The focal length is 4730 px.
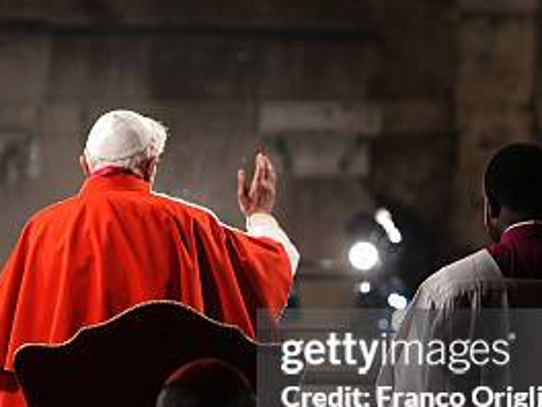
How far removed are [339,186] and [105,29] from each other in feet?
6.86

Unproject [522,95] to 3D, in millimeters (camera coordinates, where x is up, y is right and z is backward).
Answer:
(815, 1902, -35819)

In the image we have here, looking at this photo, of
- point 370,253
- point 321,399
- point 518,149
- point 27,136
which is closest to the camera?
point 518,149

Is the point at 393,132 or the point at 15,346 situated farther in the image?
the point at 393,132

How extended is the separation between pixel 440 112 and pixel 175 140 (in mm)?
2144

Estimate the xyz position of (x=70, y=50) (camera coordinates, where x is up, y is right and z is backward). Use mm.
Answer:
(1135, -1485, -35042)

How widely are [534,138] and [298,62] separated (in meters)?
2.23

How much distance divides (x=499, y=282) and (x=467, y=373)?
0.83ft

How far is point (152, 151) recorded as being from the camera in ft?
45.8

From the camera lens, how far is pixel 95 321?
530 inches

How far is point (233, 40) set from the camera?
35138 millimetres

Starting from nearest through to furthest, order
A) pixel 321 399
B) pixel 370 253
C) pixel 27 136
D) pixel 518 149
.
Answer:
pixel 518 149 < pixel 321 399 < pixel 370 253 < pixel 27 136

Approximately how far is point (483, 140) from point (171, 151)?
2.47 meters

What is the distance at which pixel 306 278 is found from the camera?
34236mm

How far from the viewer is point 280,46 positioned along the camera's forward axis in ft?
115

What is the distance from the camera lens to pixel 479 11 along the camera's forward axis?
3560 centimetres

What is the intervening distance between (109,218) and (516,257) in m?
1.77

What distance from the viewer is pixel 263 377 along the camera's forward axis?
43.0 ft

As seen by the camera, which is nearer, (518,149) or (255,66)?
(518,149)

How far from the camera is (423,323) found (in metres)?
12.3

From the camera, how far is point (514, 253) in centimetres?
1222

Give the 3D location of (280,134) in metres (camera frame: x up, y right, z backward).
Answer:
(0.51, 0.07, -34.99)

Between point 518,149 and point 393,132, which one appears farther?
point 393,132
